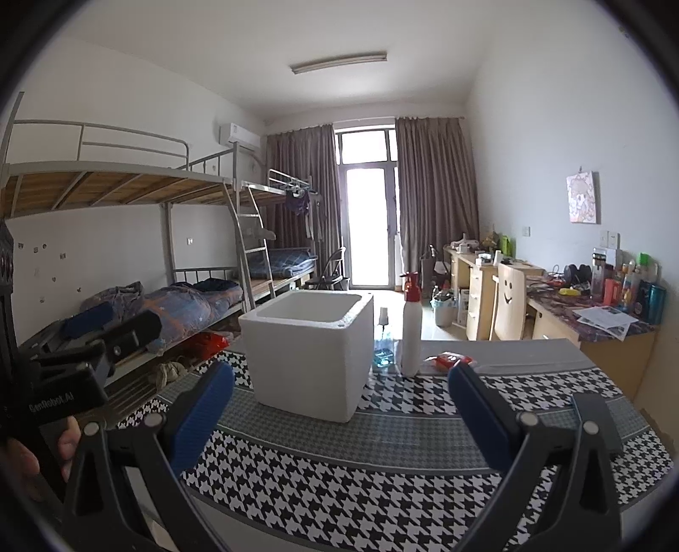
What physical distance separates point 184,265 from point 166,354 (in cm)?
125.8

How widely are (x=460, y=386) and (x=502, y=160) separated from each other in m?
2.993

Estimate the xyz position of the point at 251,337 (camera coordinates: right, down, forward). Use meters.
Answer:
(-0.130, 0.070, 0.363)

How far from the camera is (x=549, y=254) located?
1447 mm

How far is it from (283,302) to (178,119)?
3.124 meters

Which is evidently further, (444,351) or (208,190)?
(208,190)

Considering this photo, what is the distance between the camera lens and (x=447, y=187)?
3.381 metres

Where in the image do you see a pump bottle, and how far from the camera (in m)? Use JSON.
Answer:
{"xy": [411, 327], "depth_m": 0.450}

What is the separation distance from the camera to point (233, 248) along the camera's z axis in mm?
3443

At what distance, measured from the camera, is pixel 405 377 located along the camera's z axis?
18.39 inches

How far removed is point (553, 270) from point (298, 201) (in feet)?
9.007

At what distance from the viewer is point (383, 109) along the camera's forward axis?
3320 mm

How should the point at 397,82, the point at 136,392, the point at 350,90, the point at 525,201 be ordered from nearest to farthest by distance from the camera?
the point at 136,392 < the point at 525,201 < the point at 397,82 < the point at 350,90

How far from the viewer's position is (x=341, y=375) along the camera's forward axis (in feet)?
1.080

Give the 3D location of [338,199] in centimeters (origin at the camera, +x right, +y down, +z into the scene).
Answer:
(-3.1, -135.8, 379.1)

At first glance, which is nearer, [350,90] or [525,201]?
[525,201]

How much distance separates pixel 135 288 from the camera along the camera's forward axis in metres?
1.696

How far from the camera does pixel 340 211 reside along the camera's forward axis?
151.87 inches
